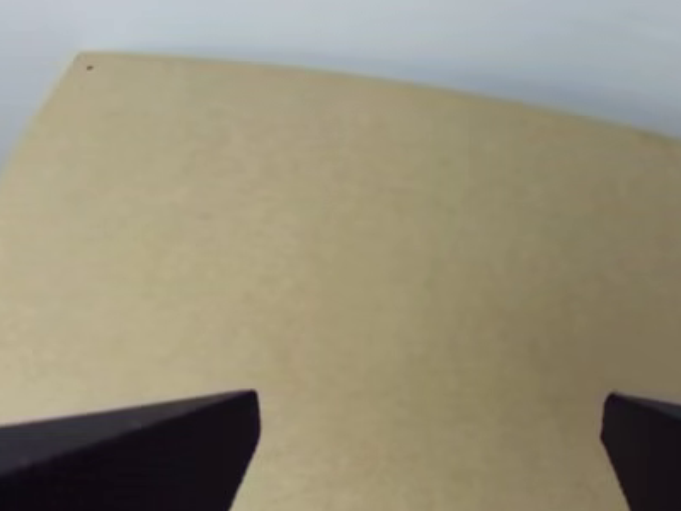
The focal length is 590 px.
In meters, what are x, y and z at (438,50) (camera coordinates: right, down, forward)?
(0.089, -0.195, 0.529)

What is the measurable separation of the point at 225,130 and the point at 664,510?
45.1cm

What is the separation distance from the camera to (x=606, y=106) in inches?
22.20

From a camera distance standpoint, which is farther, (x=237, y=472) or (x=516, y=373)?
(x=516, y=373)

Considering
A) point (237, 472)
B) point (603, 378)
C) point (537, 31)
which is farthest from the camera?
point (537, 31)

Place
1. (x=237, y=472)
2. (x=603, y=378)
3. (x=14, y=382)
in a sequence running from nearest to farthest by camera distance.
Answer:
(x=237, y=472) < (x=14, y=382) < (x=603, y=378)

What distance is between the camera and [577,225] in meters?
0.453

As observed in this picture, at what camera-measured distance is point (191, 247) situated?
1.314ft

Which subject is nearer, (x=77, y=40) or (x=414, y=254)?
(x=414, y=254)

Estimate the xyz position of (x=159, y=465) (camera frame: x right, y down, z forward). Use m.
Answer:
(-0.025, 0.028, 0.074)

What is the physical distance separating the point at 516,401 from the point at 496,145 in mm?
245

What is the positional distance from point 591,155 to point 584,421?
27.5 cm

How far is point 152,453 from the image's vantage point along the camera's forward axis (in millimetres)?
72

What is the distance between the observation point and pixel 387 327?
1.239 ft

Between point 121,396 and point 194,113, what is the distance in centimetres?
25.8

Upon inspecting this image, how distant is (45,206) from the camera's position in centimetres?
41.0

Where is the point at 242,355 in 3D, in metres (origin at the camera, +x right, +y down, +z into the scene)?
(-0.061, 0.061, 0.356)

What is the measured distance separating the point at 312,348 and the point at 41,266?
0.201 m

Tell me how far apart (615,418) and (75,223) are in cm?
39.7

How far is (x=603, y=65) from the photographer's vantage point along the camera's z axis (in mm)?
525

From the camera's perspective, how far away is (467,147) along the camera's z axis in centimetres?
49.7

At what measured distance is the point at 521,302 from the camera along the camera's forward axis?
1.314 ft

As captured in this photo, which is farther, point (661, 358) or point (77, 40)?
point (77, 40)
